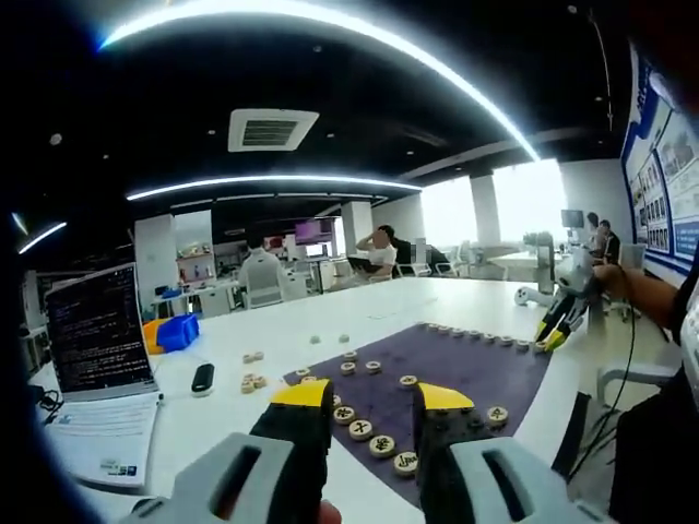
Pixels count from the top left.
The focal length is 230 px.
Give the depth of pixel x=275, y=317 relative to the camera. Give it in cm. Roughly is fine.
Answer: 86 centimeters
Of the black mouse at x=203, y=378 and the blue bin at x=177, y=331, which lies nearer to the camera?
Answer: the black mouse
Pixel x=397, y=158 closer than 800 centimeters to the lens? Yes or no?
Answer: yes
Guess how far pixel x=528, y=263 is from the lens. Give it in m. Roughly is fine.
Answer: 2.04 meters
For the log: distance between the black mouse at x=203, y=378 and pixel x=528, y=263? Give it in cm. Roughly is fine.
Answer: 270 centimeters
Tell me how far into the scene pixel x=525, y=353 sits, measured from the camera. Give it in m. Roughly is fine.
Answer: 0.35 meters
